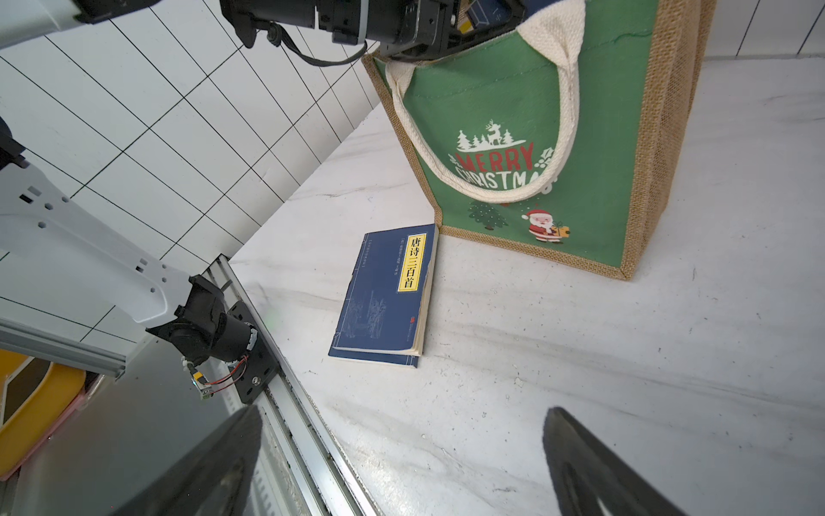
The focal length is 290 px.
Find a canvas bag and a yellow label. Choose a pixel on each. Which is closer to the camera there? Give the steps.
Canvas bag: at (580, 111), depth ≈ 21.7 cm
Yellow label: at (413, 262), depth ≈ 41.3 cm
Depths: 21.7 < 41.3
Answer: canvas bag
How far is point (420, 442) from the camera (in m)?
0.311
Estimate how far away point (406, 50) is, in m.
0.222
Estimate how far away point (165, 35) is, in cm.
50.9
